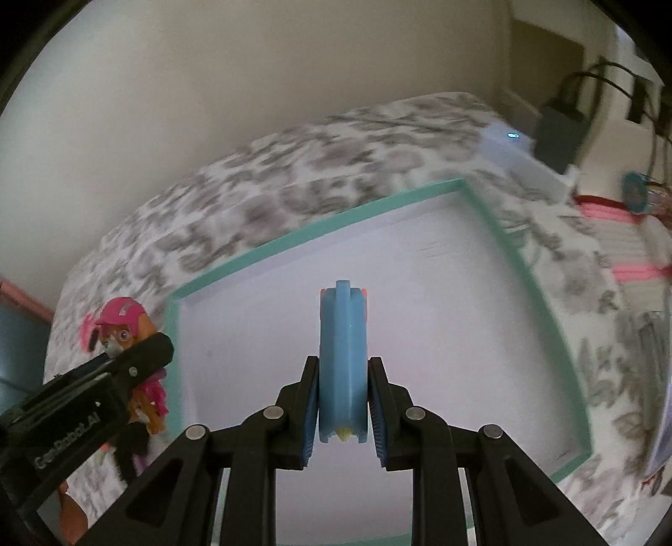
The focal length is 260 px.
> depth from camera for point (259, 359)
Close to 19.3 centimeters.
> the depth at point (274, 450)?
Estimated at 6.4 centimeters.
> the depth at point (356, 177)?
Roughly 24.1 centimeters.
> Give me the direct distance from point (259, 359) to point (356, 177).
Approximately 19.4 centimeters.
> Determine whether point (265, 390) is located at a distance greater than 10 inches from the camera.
No.
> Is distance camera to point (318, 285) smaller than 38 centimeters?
Yes.
